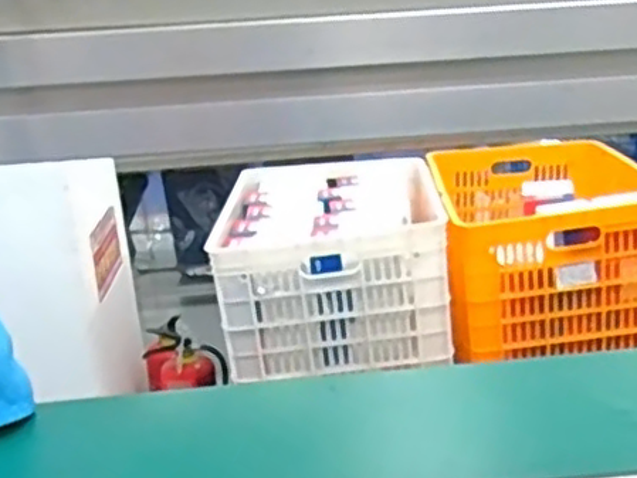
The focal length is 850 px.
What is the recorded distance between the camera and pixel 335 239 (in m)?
1.618

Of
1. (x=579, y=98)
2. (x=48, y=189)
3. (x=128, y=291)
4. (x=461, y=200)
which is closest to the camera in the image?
(x=579, y=98)

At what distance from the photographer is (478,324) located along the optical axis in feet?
5.629

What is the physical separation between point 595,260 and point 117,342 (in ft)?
3.432

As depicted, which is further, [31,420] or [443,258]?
[443,258]

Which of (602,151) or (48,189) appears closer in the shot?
(48,189)

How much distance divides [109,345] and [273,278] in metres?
0.490

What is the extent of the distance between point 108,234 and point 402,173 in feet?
2.319

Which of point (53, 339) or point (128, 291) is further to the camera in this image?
point (128, 291)

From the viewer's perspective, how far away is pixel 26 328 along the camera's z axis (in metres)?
1.659

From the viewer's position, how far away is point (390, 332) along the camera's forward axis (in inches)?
64.65

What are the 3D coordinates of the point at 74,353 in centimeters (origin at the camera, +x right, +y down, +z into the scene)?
(-50.0, 23.6, 174.5)

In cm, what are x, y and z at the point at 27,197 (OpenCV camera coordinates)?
(-53.1, -7.5, 156.8)

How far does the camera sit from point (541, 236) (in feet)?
5.506

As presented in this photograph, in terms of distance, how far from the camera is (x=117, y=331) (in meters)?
1.929

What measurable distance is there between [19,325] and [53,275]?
0.375ft

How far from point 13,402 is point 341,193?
108.1cm

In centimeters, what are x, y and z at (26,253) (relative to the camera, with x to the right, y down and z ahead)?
(-54.9, 2.7, 160.9)

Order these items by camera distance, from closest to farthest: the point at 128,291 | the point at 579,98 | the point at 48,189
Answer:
the point at 579,98, the point at 48,189, the point at 128,291

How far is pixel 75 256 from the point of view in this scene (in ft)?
5.532

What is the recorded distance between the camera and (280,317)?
64.06 inches

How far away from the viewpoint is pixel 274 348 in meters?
1.642

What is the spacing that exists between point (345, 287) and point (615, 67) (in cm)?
134.2
